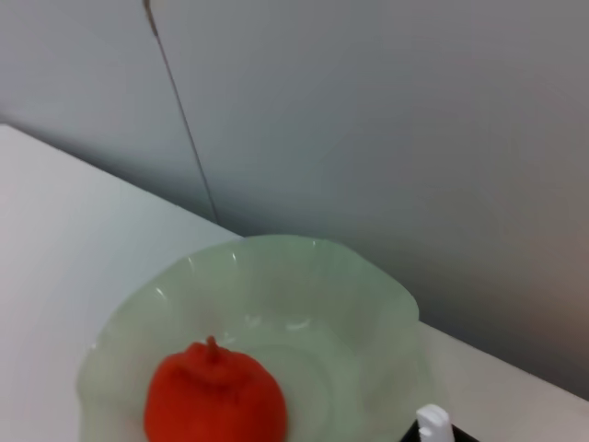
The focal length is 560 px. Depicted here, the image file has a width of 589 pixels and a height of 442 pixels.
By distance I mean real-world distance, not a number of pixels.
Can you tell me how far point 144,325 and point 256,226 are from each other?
0.19 meters

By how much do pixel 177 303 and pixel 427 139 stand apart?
20.9cm

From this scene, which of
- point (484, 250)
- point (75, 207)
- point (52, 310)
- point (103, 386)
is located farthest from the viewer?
point (75, 207)

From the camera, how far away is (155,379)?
340 mm

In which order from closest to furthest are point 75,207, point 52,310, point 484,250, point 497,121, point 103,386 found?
point 497,121 < point 103,386 < point 484,250 < point 52,310 < point 75,207

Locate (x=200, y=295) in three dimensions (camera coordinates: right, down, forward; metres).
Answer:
(-0.074, 0.054, 0.413)

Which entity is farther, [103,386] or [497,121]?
[103,386]

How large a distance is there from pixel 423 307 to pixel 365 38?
238 mm

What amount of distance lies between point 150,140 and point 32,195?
153 millimetres

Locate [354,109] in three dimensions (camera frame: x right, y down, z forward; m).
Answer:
(0.037, -0.076, 0.375)

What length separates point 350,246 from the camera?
48.2 cm

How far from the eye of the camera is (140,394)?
0.36m

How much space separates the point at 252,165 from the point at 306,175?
6.2 centimetres

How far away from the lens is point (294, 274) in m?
0.41

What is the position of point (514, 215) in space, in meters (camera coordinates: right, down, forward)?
(0.135, -0.005, 0.352)

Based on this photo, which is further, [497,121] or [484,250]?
[484,250]

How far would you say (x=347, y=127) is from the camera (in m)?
0.39

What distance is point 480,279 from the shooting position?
408mm

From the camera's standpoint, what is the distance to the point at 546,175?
320 mm

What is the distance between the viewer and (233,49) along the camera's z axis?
0.41 metres

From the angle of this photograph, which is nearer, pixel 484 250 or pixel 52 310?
pixel 484 250

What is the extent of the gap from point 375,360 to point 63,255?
321 millimetres

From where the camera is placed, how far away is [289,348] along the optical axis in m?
0.41
